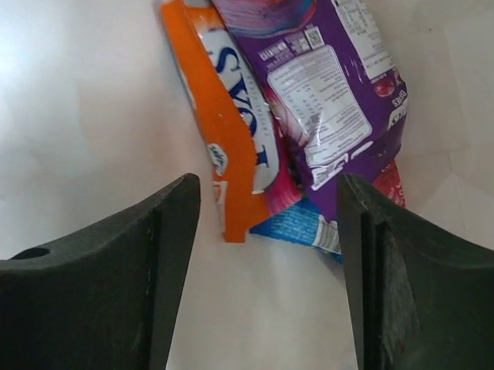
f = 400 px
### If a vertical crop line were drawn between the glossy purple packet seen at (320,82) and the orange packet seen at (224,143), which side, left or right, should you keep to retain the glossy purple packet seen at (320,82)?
Right

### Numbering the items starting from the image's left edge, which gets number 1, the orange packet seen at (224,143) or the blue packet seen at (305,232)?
The orange packet

